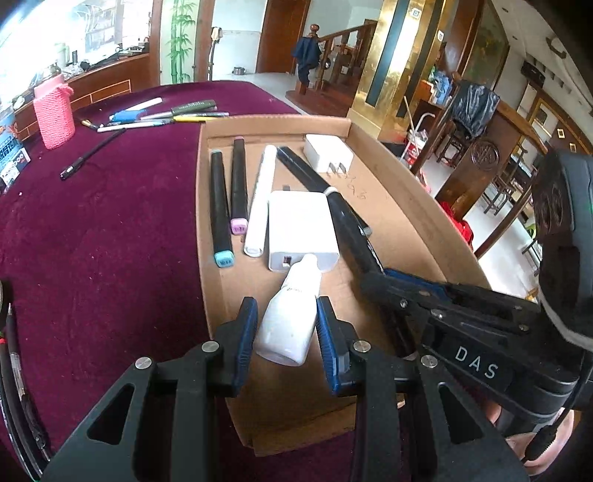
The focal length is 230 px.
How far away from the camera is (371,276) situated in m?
0.141

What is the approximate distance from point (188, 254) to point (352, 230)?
0.130 meters

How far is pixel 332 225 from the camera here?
16.3 cm

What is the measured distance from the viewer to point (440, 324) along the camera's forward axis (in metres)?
0.074

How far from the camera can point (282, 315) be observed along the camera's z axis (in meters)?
0.102

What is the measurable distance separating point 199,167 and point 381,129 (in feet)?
6.671

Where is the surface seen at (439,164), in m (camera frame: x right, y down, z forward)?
(2.076, -1.060, 2.411)

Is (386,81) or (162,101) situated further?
(386,81)

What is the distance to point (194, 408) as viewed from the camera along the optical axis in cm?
4.7

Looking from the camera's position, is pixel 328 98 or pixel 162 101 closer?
pixel 162 101

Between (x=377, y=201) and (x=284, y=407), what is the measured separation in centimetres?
21.2

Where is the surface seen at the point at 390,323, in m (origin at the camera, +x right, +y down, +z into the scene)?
(0.074, 0.055, 0.141)

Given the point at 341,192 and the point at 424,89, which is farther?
the point at 424,89

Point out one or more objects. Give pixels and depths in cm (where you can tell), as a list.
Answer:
- pink-capped marker (239,189): 19.6 cm
- white charger block (302,230): 15.7 cm
- pink knitted holder (54,115)
- white squeeze bottle (287,319): 10.1 cm
- cardboard tray (404,223): 21.7 cm
- white marker (261,200): 18.9 cm

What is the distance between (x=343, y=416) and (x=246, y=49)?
5.000 meters

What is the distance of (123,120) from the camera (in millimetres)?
293

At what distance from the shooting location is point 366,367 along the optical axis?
65mm

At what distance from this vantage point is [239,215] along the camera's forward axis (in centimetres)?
17.6
